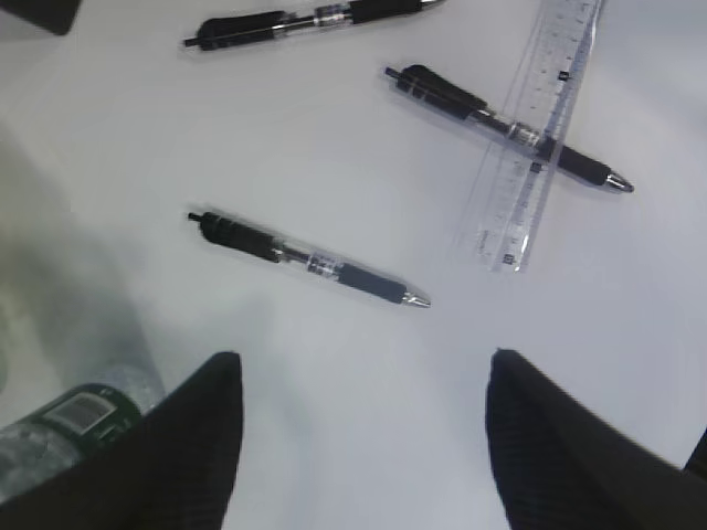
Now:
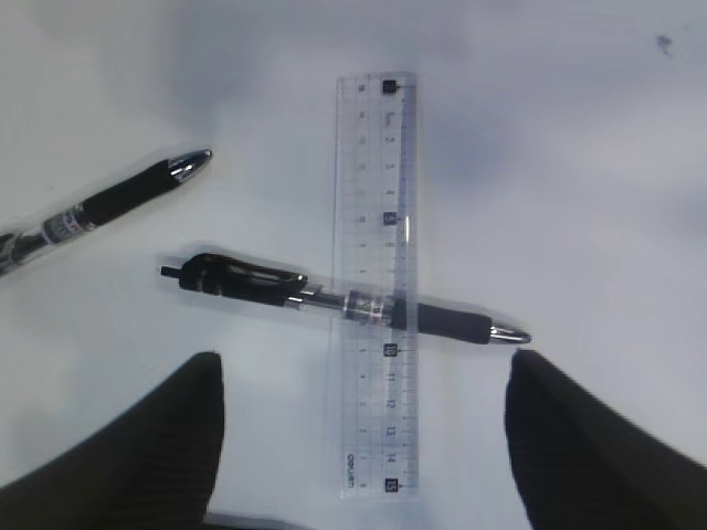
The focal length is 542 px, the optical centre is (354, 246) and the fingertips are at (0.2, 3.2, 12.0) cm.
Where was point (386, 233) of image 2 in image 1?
[557, 85]
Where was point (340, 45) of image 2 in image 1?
out of view
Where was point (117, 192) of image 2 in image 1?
[378, 2]
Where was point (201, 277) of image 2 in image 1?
[413, 82]
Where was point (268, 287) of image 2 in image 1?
[461, 101]
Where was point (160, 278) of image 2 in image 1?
[383, 76]
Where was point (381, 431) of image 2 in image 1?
[513, 220]
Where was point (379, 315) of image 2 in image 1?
[534, 142]
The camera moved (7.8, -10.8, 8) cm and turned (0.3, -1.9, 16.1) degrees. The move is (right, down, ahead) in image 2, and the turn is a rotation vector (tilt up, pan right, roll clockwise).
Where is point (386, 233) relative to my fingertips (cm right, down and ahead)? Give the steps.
Same point in image 1: (557, 85)
Lens distortion: small
With the camera's turn undone = (557, 85) rotated by (-0.3, 1.9, -16.1) degrees = (524, 33)
Parallax in y = 33 - 233 = -200 px
Pixels from centre = 33 - 246 = -213 px
Depth = (focal length · move down - pixels from centre · move ahead) / parallax = (542 · (-10.8) - (-213) · 8) / (-200) = (-5853.6 - (-1704)) / (-200) = -4149.6 / (-200) = 20.7 cm
Right of the camera = (x - centre x) · depth / focal length = (386 - 354) · 20.7 / 542 = 1.2 cm
Down from the camera = (y - centre y) · depth / focal length = (233 - 246) · 20.7 / 542 = -0.5 cm
Offset = (right, down, depth) - fingertips = (1.2, -0.5, 20.7) - (0.2, 3.2, 12.0) = (1.0, -3.7, 8.7) cm
Would the fingertips close on that exact spot? no
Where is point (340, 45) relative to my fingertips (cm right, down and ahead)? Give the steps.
Same point in image 1: out of view, so can't triangulate
Depth ≈ 20.5 cm
Right of the camera = (x - centre x) · depth / focal length = (340 - 354) · 20.5 / 542 = -0.5 cm
Down from the camera = (y - centre y) · depth / focal length = (45 - 246) · 20.5 / 542 = -7.6 cm
Offset = (right, down, depth) - fingertips = (-0.5, -7.6, 20.5) - (0.2, 3.2, 12.0) = (-0.7, -10.8, 8.5) cm
Would the fingertips close on that exact spot? no
